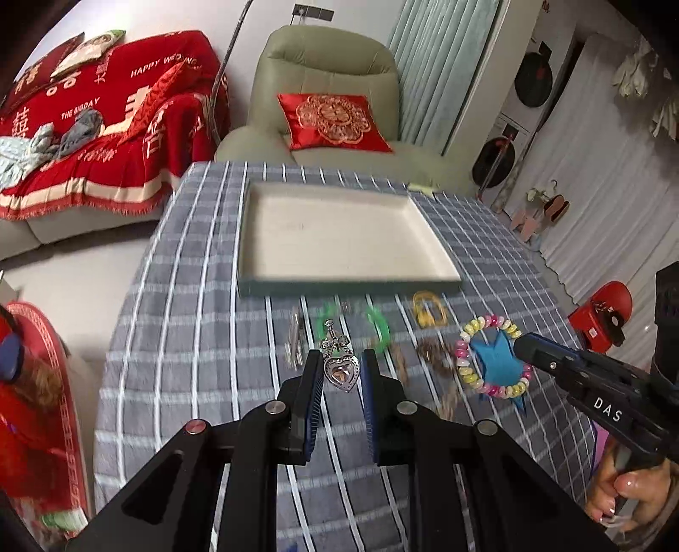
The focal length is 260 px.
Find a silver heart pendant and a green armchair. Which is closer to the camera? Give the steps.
Silver heart pendant: pixel (340, 368), depth ≈ 12.6 cm
Green armchair: pixel (354, 66), depth ≈ 96.0 cm
Depths: 12.6 < 96.0
Answer: silver heart pendant
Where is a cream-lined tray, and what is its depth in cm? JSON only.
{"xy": [307, 240], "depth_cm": 35.2}
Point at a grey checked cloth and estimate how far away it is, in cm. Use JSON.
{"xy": [194, 349], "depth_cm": 22.2}
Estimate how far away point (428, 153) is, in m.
1.034
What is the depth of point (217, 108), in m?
0.968
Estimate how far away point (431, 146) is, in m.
1.167
